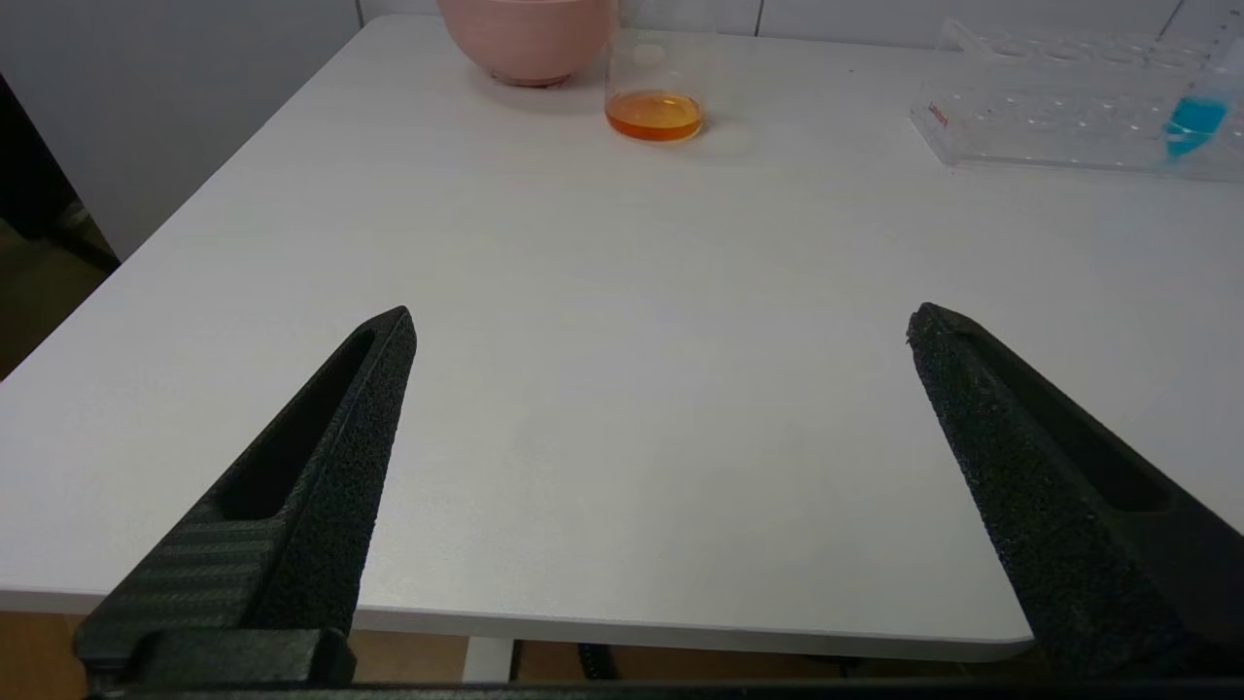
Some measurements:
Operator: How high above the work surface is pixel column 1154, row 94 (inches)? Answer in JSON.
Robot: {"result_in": 1.9}
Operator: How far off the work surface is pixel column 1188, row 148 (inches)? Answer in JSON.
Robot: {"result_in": 0.7}
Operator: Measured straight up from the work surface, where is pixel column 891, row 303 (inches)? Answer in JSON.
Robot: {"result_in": 0.0}
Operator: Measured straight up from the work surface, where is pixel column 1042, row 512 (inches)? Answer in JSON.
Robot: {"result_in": 5.5}
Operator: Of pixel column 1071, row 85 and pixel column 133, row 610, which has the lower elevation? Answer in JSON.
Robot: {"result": "pixel column 1071, row 85"}
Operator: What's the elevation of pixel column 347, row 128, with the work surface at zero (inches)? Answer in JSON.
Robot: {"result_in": 0.0}
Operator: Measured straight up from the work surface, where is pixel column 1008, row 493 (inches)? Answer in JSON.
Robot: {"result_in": 5.3}
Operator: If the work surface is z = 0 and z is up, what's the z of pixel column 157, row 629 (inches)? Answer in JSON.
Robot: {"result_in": 5.8}
